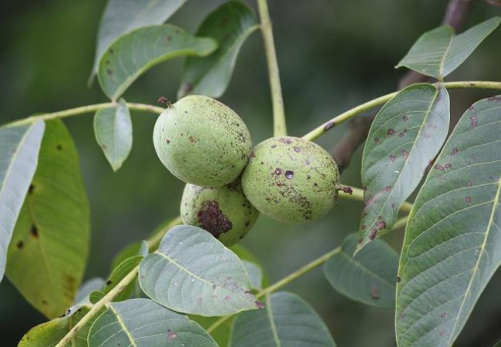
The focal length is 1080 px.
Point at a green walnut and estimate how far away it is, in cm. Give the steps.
Position in the image: (202, 141)
Endpoints: (158, 117), (244, 165)
Apparent span = sqrt((244 - 158)^2 + (165 - 117)^2) = 98 px
Physical span: about 4.3 cm
Depth = focal length * physical span / apparent span = 1080 * 4.3 / 98 = 47.4 cm
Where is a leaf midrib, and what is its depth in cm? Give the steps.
Position in the image: (197, 276)
Endpoints: (155, 252), (247, 300)
Apparent span = sqrt((247 - 155)^2 + (300 - 252)^2) = 104 px
Physical span: about 4.4 cm
Depth = focal length * physical span / apparent span = 1080 * 4.4 / 104 = 45.7 cm
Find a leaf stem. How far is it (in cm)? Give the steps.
Position in the image: (85, 110)
Endpoints: (7, 124), (164, 109)
Apparent span = sqrt((164 - 7)^2 + (124 - 109)^2) = 158 px
Physical span: about 7.8 cm
Depth = focal length * physical span / apparent span = 1080 * 7.8 / 158 = 53.3 cm
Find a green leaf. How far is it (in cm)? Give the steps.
Position in the image: (52, 228)
Endpoints: (44, 313), (61, 122)
Apparent span = sqrt((61 - 44)^2 + (313 - 122)^2) = 192 px
Physical span: about 10.2 cm
Depth = focal length * physical span / apparent span = 1080 * 10.2 / 192 = 57.4 cm
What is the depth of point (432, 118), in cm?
45.8
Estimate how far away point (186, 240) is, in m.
0.456
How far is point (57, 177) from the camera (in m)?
0.572
